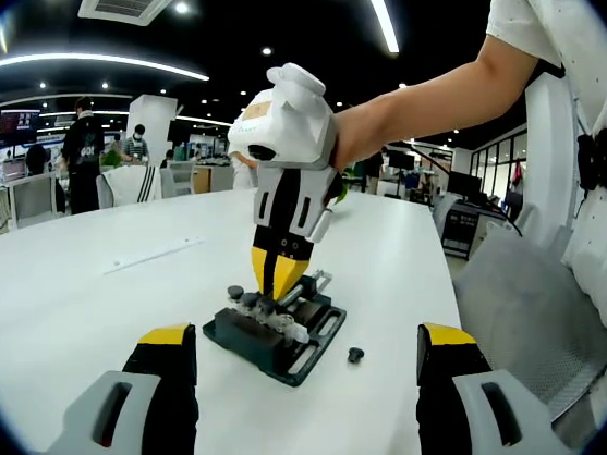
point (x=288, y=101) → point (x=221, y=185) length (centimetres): 563.3
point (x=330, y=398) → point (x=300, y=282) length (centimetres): 17.4
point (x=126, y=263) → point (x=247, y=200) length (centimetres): 78.6
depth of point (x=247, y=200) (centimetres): 111.8
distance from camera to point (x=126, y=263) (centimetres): 36.5
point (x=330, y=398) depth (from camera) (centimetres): 17.6
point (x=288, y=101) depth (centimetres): 16.8
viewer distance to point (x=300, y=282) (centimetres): 32.3
